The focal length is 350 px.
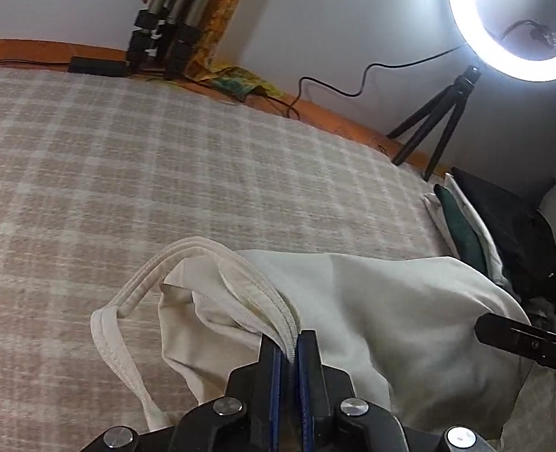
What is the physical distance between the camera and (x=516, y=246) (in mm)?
365

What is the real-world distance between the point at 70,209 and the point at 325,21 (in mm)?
386

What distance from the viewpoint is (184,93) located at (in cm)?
36.7

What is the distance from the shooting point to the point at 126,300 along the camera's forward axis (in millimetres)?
139

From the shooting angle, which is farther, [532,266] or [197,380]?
[532,266]

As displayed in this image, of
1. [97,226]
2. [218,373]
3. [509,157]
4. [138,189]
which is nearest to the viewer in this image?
[218,373]

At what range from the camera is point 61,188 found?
220 millimetres

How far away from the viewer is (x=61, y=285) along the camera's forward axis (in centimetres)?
17.9

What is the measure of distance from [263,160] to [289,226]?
83mm

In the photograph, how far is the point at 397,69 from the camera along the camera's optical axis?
1.551ft

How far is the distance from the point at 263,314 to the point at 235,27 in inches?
15.91

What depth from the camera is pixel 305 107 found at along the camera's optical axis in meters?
0.486

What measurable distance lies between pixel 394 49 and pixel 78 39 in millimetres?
437

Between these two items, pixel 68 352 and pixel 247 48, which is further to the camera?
pixel 247 48

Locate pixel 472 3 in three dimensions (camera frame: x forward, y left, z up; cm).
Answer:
(35.8, -26.7, 31.4)

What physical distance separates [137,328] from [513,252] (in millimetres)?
408

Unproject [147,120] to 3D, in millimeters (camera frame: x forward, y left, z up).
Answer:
(309, 125, 102)

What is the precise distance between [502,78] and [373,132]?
0.281 metres

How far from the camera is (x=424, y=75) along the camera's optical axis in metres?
0.483

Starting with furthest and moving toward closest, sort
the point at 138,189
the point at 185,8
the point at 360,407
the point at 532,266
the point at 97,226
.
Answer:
the point at 532,266 → the point at 185,8 → the point at 138,189 → the point at 97,226 → the point at 360,407

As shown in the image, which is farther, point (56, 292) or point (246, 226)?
point (246, 226)

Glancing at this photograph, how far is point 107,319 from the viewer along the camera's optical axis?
128mm

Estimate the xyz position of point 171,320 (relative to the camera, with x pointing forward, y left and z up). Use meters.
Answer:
(0.139, 0.045, -0.039)
